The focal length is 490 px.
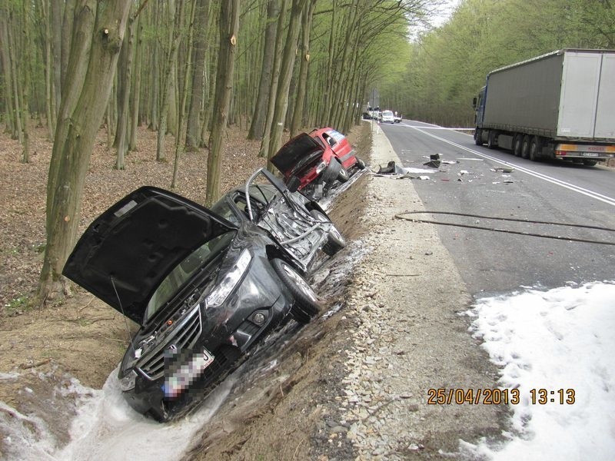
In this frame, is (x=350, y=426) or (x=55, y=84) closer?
(x=350, y=426)

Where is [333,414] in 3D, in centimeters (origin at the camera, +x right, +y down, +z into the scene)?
(18, 129, 346)

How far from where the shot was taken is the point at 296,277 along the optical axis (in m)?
5.25

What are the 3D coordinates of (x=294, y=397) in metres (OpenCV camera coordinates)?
(-0.11, 1.32, 3.88)

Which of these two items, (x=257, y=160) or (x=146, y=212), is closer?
(x=146, y=212)

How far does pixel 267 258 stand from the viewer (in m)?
5.12

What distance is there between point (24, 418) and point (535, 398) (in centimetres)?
428

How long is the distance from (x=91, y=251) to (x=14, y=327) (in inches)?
95.7

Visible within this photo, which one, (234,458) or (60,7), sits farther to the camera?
(60,7)

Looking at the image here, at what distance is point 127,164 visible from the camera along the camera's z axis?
61.1 feet

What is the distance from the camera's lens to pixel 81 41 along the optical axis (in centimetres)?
702

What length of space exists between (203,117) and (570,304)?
22993 mm

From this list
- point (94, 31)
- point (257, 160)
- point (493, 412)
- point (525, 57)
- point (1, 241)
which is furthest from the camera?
point (525, 57)

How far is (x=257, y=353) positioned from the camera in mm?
5547

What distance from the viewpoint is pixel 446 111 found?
70.2 metres

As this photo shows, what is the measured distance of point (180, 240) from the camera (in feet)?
17.1

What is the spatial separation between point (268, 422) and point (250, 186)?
415 centimetres

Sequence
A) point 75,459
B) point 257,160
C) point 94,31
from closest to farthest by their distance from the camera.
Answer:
1. point 75,459
2. point 94,31
3. point 257,160

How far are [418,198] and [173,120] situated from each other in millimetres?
19259

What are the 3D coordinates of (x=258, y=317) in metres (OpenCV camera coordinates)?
(-0.45, 0.80, 4.52)

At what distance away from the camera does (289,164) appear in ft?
38.5

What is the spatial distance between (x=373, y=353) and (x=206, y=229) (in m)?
2.09

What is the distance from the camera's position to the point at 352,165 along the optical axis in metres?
14.7
